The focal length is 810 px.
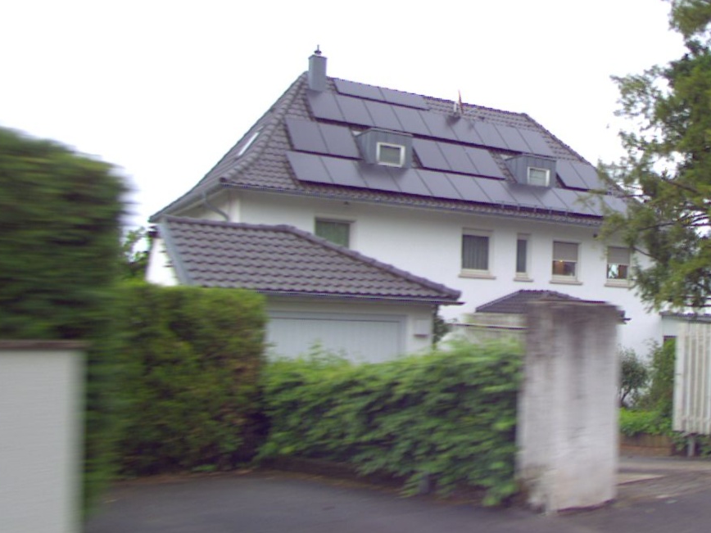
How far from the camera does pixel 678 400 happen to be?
373 inches

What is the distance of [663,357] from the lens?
12.7 metres

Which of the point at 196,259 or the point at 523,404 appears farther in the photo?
the point at 196,259

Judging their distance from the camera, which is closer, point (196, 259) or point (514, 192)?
point (196, 259)

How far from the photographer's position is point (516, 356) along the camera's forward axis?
5.80m

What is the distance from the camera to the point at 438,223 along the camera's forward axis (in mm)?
24452

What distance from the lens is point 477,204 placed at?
2434 centimetres

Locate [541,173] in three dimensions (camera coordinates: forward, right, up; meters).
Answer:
(27.40, 6.38, 3.09)

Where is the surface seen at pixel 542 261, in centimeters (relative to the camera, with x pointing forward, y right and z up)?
(2586, 608, 18)

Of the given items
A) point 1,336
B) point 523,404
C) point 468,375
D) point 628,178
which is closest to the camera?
point 1,336

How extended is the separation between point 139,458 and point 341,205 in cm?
1427

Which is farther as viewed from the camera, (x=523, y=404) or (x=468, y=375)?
(x=468, y=375)

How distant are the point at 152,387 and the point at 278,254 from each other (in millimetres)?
5696

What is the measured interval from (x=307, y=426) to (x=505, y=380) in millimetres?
4022

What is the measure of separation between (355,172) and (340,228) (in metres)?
1.60

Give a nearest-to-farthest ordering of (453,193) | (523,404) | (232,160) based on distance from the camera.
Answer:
(523,404) → (453,193) → (232,160)

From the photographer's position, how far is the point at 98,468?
964cm

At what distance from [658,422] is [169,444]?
7.50 m

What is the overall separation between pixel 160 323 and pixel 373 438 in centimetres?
310

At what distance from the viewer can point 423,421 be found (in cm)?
681

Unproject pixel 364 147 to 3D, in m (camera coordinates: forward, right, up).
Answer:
(25.37, 0.33, 3.48)

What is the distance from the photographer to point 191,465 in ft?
34.1

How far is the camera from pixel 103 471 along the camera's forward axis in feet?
32.1
